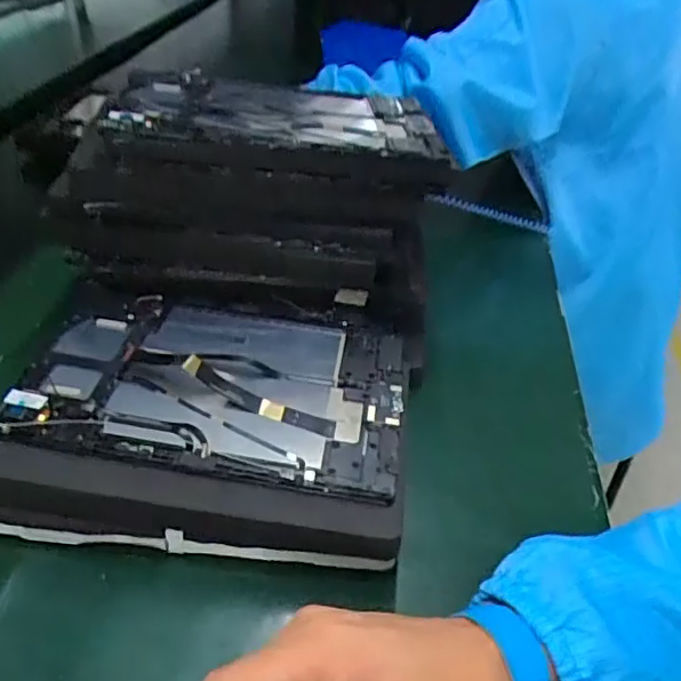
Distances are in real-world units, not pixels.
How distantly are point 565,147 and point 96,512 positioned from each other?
2.043 feet

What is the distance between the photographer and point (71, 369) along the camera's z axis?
1.376 feet

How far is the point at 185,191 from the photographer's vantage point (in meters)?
0.44

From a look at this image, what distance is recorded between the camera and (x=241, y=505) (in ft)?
1.18

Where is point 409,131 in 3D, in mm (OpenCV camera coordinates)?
(53, -160, 500)

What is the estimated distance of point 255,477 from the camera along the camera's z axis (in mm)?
371

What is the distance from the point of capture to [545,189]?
2.445 feet

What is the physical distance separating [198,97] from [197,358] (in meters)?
0.21

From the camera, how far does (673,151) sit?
0.78 m

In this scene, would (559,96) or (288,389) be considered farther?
(559,96)

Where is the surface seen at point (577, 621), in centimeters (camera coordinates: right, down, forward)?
(10.8, 12.8, 29.6)

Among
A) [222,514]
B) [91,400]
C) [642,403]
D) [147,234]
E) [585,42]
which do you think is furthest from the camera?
[642,403]

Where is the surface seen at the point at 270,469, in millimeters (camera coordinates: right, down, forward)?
(-40, 74, 373)

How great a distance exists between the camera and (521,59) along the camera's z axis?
0.66 metres

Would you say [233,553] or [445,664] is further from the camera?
[233,553]

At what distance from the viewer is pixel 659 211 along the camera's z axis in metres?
0.80

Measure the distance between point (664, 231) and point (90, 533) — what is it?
74.9 cm

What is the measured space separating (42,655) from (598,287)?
0.69 meters

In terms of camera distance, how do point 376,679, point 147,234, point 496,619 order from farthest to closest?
point 147,234, point 496,619, point 376,679

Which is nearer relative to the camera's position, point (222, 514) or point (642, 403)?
point (222, 514)

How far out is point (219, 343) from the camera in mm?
456

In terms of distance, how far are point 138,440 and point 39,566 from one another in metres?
0.09

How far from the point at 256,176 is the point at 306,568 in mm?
254
